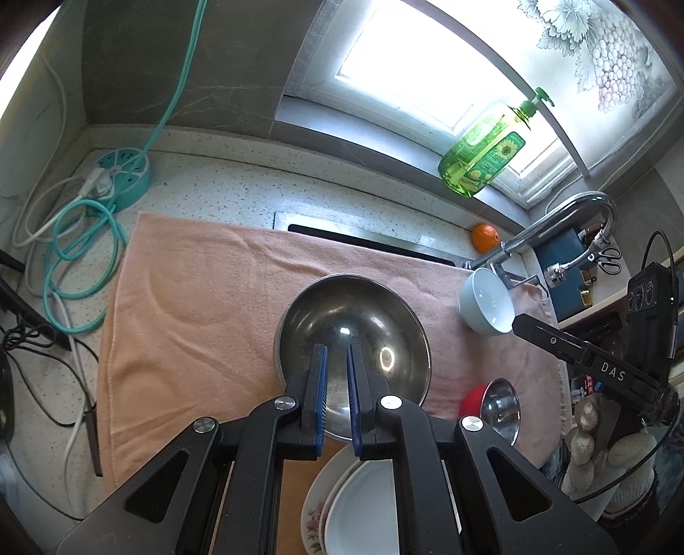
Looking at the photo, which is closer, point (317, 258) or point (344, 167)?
point (317, 258)

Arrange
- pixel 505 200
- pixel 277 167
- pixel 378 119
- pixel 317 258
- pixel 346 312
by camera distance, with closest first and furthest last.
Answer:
pixel 346 312 → pixel 317 258 → pixel 277 167 → pixel 378 119 → pixel 505 200

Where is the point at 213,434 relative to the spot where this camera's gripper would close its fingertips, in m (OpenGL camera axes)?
(-0.037, -0.010, 0.067)

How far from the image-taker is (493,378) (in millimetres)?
360

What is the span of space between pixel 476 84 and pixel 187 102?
54.8cm

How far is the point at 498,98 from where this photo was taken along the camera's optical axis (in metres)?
0.378

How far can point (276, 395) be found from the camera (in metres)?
0.230

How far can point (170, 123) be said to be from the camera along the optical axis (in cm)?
29.9

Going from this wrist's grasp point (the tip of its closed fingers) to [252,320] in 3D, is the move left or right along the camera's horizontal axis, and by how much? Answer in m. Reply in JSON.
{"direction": "left", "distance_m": 0.085}

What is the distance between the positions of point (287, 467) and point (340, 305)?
0.546ft

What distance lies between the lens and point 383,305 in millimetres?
250

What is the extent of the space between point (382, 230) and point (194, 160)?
1.130 feet

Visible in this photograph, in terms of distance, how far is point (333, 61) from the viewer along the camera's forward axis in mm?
340

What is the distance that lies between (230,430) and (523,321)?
0.206m

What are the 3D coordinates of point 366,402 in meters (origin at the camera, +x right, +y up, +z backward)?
(0.010, -0.040, -0.083)

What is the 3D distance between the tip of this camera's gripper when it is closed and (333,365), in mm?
99

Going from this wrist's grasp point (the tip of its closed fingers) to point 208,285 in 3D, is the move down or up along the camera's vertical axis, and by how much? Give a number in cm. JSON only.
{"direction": "up", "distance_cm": 3.3}

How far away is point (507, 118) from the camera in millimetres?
313

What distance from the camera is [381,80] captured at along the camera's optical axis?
0.395 meters

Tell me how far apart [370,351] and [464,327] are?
8.38 inches

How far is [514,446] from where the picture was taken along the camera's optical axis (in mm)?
323

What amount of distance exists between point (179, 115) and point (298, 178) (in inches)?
9.29

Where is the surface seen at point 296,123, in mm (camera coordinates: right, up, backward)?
(-63, 251, -353)

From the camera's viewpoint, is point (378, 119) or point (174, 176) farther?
point (378, 119)

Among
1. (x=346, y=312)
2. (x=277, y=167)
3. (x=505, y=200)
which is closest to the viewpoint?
(x=346, y=312)

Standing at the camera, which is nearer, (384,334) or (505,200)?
(384,334)

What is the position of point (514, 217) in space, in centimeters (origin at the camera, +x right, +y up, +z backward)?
(49.1, 18.5, -58.9)
